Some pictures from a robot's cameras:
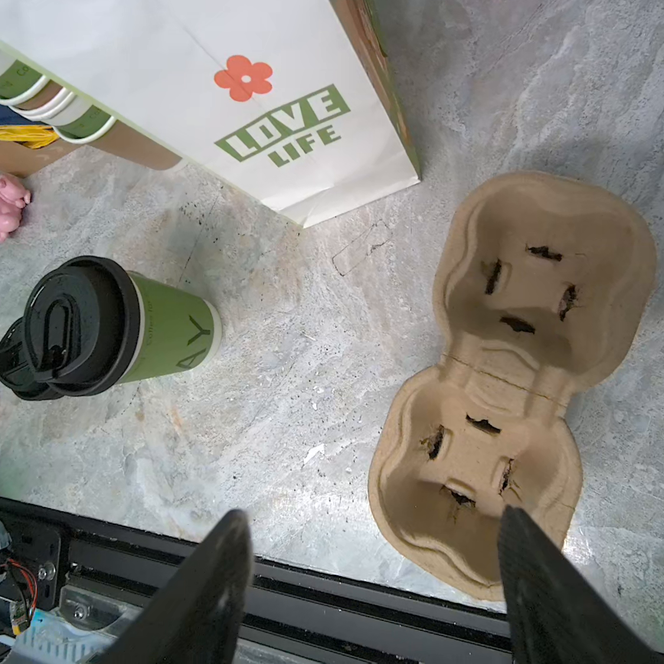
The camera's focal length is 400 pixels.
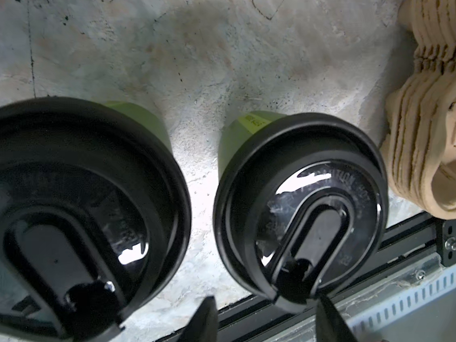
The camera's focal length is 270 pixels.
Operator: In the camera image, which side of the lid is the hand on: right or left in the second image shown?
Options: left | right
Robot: left
